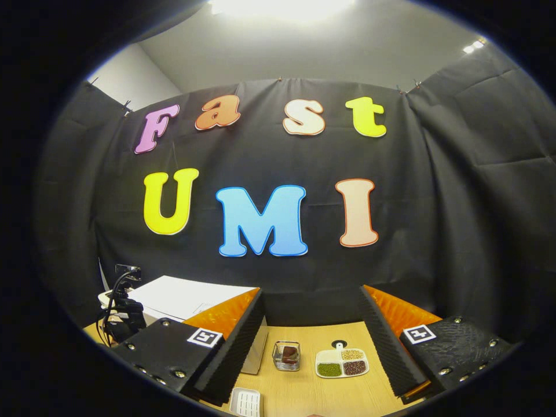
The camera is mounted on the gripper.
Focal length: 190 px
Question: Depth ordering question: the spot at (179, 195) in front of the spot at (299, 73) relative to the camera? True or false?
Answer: True

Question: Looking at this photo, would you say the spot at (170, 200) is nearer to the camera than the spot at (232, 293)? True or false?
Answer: False

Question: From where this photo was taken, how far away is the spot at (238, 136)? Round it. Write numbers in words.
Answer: Twenty-nine inches

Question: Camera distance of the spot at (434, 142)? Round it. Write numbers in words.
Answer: Twenty-two inches

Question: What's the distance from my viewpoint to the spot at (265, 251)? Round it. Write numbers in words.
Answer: Twenty-seven inches

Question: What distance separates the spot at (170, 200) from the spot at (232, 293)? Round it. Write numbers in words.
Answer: Twenty inches

